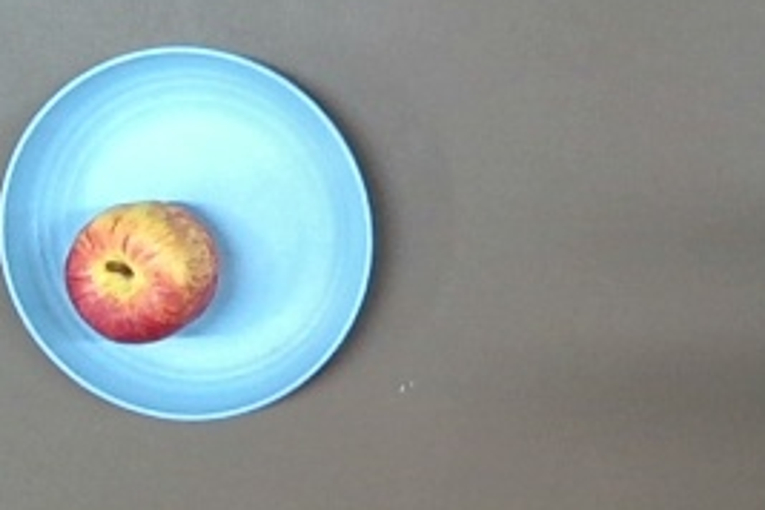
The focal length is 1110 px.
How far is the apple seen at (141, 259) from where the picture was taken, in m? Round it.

Roughly 0.55 m.

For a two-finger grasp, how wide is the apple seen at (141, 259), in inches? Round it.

About 3 in, judging by the image.

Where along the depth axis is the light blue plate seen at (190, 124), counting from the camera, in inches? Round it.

About 24 in.

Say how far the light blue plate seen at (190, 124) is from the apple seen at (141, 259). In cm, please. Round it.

They're about 9 cm apart.

